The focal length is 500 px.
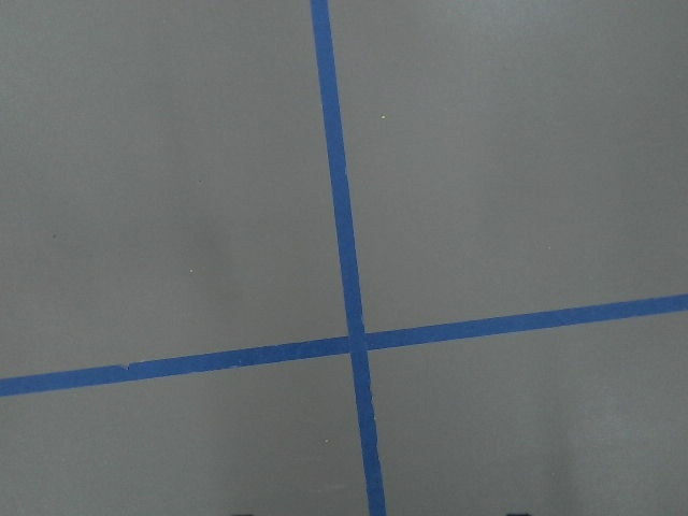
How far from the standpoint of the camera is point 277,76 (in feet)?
0.96

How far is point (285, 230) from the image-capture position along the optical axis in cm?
29.4

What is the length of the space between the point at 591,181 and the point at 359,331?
16.7 centimetres

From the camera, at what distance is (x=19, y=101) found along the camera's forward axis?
286 mm

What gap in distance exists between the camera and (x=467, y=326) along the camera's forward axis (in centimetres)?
30.0

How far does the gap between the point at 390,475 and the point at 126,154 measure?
0.25 meters

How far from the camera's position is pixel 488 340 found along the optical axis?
0.988 feet

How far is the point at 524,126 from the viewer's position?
0.981ft

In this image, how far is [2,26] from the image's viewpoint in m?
0.28

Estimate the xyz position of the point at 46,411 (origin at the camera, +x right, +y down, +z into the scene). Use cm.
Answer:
(-17.4, 8.8, 29.1)

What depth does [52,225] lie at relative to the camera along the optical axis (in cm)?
28.9

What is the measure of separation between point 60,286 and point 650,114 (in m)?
0.37

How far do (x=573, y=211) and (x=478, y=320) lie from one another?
0.09 meters

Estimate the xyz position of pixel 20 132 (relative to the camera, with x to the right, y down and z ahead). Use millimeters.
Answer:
(-187, -74, 287)

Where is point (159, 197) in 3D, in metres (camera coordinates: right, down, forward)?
(-0.107, -0.037, 0.291)

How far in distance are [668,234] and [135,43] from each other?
337mm

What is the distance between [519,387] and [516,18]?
22.1cm

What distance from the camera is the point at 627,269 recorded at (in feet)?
0.99
